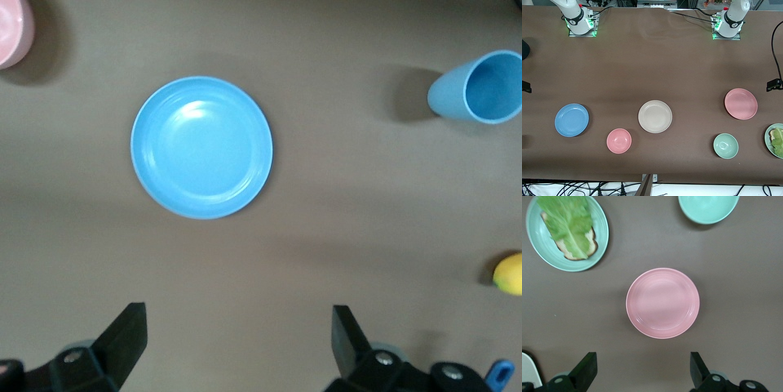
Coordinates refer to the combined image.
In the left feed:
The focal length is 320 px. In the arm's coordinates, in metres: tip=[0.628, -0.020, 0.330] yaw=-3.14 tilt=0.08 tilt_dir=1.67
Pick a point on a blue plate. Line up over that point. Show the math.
Blue plate: pixel (202, 147)
Spot straight below the gripper: (252, 196)
Offset right in the picture ≈ -0.072 m
Offset up in the picture ≈ 0.072 m
Picture right, in the arm's axes = (cos(yaw), sin(yaw)) = (cos(-3.14), sin(-3.14)) = (-1.000, -0.002)
Picture up, in the arm's axes = (-sin(yaw), cos(yaw)) = (0.002, -1.000)
Move = offset right · picture right + offset up · picture up = -0.072 · (-1.000, -0.002) + 0.072 · (0.002, -1.000) = (0.072, -0.072) m
Goal = tip + move = (0.628, -0.020) + (0.072, -0.072) = (0.700, -0.092) m
Distance to move = √(0.072² + (-0.072)²) = 0.102 m
Lined up already (within 0.02 m)? 0.102 ≥ 0.02, so no
